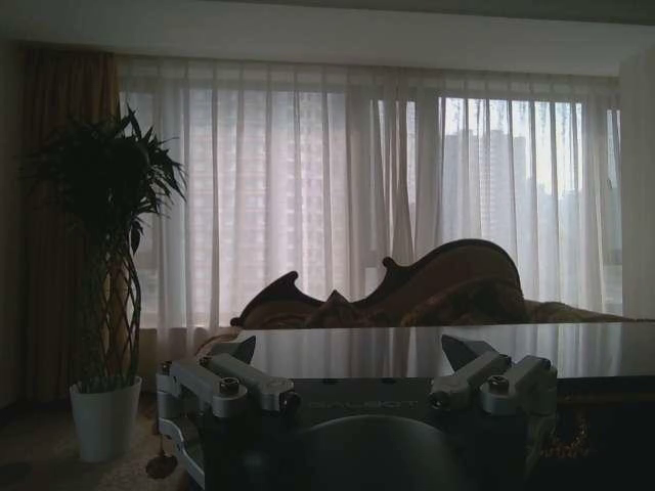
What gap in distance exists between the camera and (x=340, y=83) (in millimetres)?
2843

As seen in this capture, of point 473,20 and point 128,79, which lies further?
point 128,79

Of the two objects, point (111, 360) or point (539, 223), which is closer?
point (111, 360)

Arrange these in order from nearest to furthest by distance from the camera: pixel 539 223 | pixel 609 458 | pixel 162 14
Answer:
pixel 609 458, pixel 162 14, pixel 539 223

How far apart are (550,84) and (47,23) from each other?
3.297 meters

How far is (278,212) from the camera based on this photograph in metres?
2.802

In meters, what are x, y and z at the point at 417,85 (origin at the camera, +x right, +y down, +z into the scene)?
(0.656, -1.197, 2.918)

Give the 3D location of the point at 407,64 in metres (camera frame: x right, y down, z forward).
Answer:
(0.548, -1.253, 2.713)

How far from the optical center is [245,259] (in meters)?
2.779

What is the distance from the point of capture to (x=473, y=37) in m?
2.256

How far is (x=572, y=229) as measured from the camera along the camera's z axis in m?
3.015

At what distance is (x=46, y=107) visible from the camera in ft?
8.109

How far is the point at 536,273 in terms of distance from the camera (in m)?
2.968

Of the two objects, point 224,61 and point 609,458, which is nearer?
point 609,458

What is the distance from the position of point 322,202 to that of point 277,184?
33.5 centimetres

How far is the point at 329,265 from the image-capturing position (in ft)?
9.285

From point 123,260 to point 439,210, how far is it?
82.42 inches

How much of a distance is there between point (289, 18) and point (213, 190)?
1196 millimetres

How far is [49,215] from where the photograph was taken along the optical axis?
97.30 inches

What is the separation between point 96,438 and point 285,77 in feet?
7.958

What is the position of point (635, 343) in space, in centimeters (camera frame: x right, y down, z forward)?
(66.0, 20.1, 84.9)

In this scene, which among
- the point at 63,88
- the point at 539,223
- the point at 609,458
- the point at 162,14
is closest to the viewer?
the point at 609,458

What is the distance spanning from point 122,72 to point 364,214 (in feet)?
6.217
